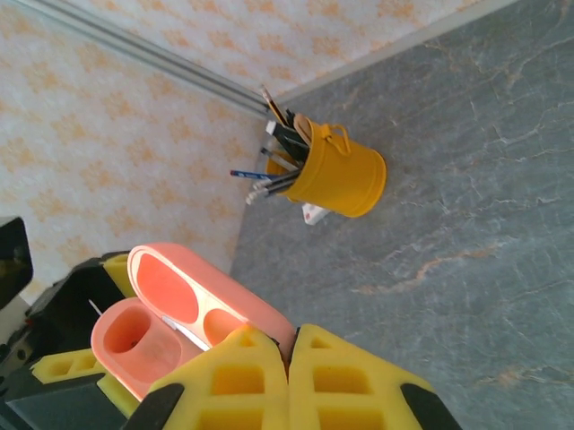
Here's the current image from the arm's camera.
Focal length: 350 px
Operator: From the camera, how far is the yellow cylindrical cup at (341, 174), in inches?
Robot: 15.3 inches
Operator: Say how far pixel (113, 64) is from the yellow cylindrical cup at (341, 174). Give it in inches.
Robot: 21.2 inches
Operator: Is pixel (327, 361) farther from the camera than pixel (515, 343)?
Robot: nope
